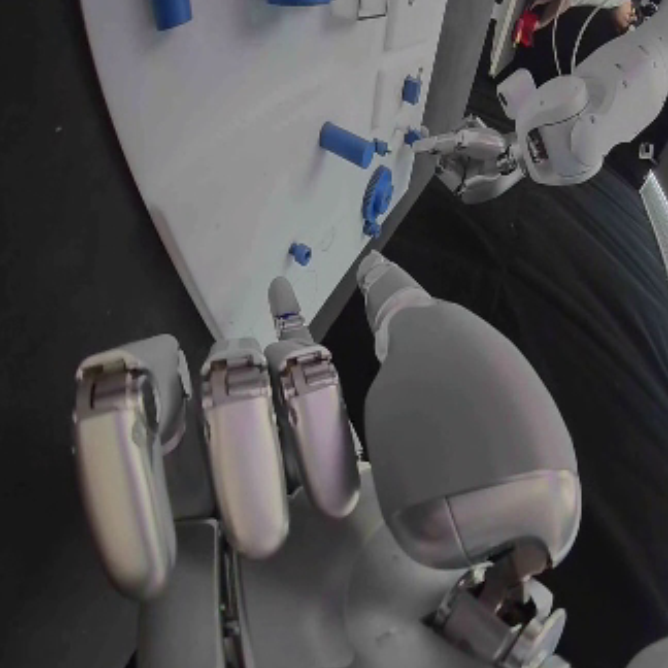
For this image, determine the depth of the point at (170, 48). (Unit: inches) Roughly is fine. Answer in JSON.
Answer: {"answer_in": 3}
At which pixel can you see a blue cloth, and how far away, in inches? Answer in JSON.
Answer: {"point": null, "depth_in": null}
